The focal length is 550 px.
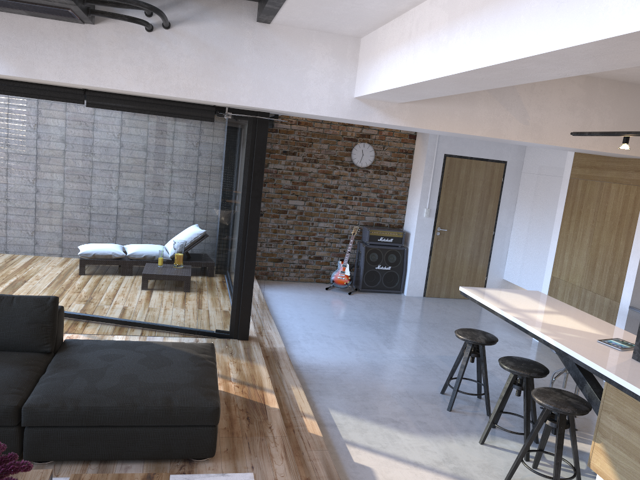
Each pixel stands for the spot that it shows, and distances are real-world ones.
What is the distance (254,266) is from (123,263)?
122 cm

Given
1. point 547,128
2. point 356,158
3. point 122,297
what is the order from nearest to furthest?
1. point 547,128
2. point 122,297
3. point 356,158

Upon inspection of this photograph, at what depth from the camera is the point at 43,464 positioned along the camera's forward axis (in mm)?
2914

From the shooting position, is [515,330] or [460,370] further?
[515,330]

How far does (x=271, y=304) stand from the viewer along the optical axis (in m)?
7.02

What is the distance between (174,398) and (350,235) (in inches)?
219

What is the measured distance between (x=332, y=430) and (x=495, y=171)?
5.40m

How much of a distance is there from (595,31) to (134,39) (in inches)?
126

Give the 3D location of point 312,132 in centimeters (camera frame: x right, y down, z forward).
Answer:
(-11, -153, 796)

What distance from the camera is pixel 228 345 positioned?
4901mm

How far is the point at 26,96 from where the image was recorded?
430cm

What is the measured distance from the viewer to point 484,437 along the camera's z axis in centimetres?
405

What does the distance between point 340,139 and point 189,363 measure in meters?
5.22

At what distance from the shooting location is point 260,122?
4.75m

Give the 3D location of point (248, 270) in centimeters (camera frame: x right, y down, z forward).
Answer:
(-64, 27, 496)

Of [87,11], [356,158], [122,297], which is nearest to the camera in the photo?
[87,11]

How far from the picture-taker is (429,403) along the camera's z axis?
4662mm

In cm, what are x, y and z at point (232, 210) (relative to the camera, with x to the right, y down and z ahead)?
(-78, -26, 493)

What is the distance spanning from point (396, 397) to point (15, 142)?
13.3 ft

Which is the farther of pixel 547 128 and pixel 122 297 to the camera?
pixel 122 297

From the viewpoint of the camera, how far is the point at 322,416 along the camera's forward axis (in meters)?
4.22

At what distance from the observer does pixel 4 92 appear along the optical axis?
4261 millimetres

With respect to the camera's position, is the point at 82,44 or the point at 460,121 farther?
the point at 460,121
